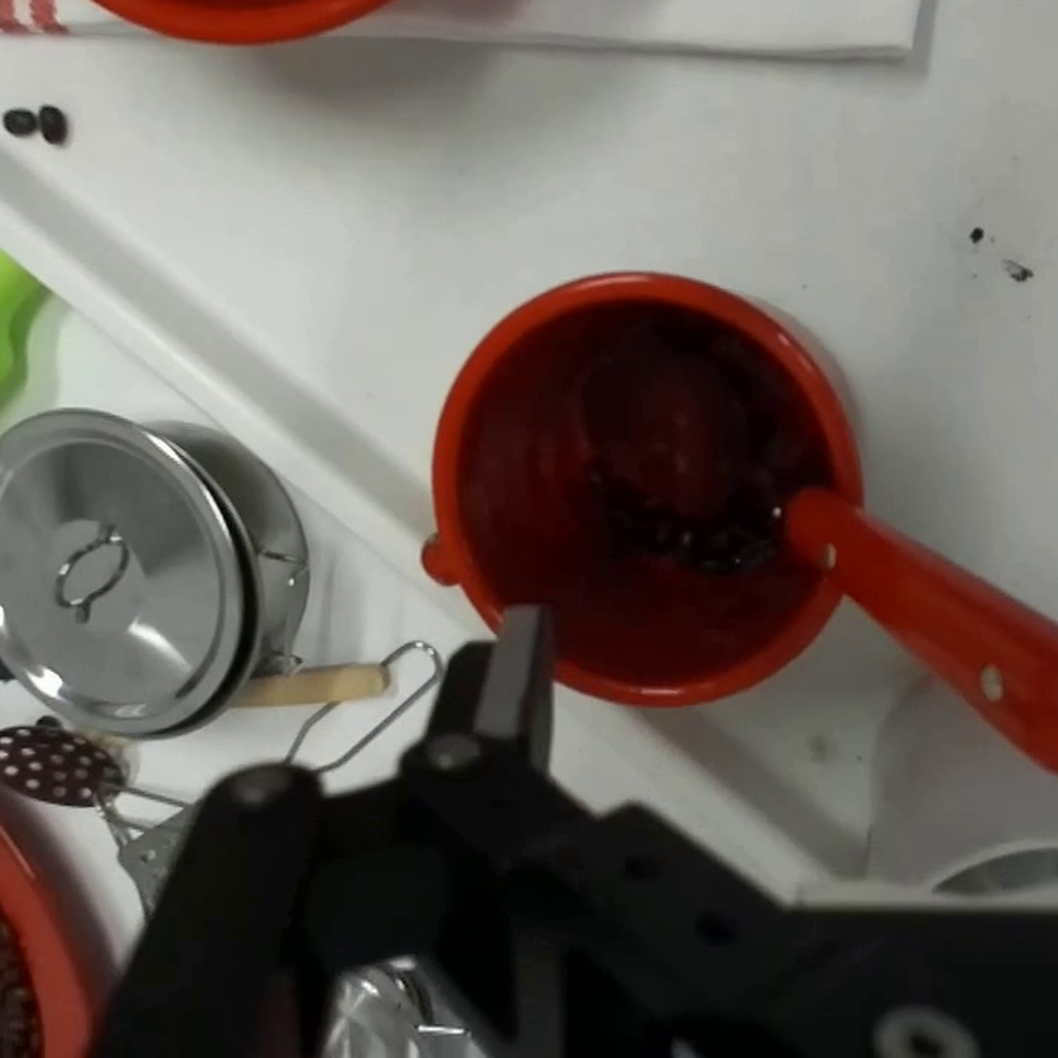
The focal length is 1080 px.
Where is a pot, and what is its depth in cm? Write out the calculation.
Location: (132, 538)
Opposite edges: (108, 732), (154, 425)
Size in pixels = √((154 − 108)² + (732 − 425)²) = 310 px
Physical size ≈ 9.0 cm
Distance from the camera = focal length × physical size / size in pixels = 1080 × 9.0 / 310 = 31.4 cm
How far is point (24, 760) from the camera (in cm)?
35.6
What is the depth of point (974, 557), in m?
0.277
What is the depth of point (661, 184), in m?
0.274
